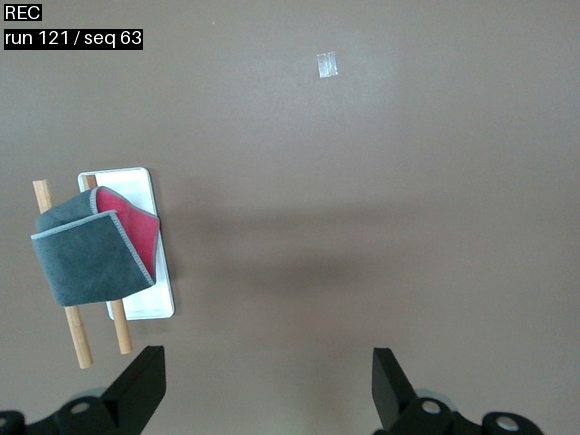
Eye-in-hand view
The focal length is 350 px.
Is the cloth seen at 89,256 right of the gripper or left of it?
Left.
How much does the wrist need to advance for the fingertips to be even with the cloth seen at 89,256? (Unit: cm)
25.7 cm.
